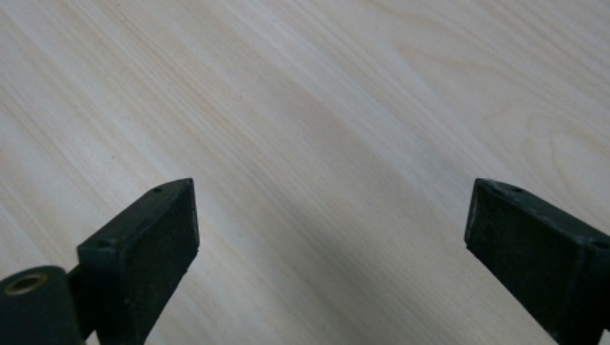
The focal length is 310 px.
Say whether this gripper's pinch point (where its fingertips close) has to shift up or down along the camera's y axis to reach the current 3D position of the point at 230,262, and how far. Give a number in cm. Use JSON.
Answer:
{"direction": "down", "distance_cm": 3.5}

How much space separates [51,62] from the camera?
0.540 ft

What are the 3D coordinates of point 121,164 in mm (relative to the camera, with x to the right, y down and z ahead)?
(-90, -4, 153)

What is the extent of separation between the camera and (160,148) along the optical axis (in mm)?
155

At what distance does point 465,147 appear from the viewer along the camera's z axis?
15.3cm

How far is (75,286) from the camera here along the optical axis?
0.198ft

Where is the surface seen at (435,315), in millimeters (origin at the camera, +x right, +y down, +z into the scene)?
(58, 64, 138)

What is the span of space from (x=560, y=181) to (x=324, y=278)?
0.402 feet

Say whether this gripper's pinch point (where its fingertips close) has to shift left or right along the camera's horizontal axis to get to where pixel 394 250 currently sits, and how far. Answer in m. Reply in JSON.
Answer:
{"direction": "right", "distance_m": 0.033}

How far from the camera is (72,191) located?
0.494 feet

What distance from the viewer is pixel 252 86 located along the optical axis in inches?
6.32

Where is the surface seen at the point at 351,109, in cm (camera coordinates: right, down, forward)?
(2.4, -3.1, 15.8)

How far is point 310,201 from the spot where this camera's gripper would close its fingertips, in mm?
37

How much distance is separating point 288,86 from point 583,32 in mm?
159

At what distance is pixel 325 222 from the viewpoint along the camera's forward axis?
0.147 meters

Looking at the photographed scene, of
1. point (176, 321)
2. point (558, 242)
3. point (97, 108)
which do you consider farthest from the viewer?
point (97, 108)

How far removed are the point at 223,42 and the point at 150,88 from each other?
0.045 m

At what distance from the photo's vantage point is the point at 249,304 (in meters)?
0.140

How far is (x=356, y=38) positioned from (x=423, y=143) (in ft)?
0.217

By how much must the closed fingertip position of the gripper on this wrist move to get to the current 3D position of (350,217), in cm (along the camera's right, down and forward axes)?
(1.3, 1.5, 3.5)

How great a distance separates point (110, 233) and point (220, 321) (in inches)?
3.61

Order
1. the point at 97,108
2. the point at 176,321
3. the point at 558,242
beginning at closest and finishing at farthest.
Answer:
the point at 558,242 < the point at 176,321 < the point at 97,108

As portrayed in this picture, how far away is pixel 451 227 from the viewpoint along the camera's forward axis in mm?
146

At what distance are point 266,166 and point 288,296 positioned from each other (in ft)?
0.201

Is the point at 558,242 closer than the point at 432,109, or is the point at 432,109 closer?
the point at 558,242

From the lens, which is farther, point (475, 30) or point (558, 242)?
point (475, 30)
